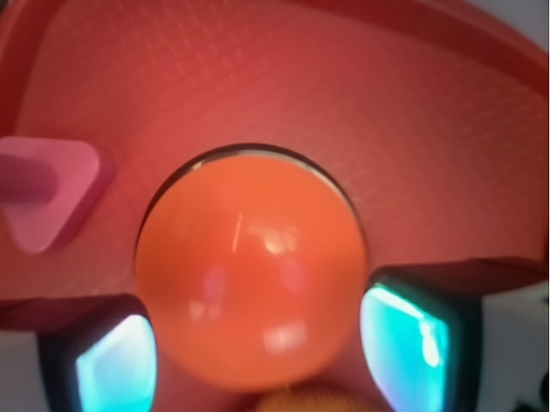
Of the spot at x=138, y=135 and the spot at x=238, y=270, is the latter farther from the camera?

No.

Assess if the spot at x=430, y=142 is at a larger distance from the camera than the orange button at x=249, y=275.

Yes.

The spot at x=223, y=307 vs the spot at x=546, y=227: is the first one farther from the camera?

No.

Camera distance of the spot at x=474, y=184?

11.9 cm.

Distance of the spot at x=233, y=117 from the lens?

11.6 cm.

